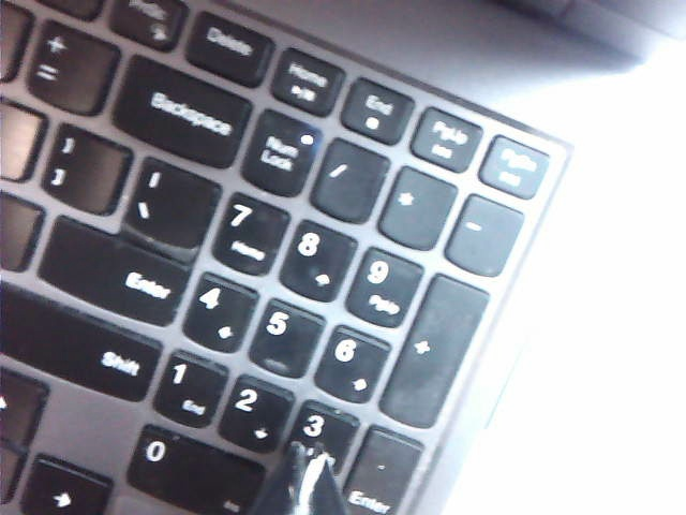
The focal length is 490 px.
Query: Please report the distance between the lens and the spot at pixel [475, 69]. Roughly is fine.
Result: 10 cm.
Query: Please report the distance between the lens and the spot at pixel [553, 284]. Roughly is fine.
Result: 11 cm.
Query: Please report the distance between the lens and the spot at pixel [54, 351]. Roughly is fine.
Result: 11 cm.
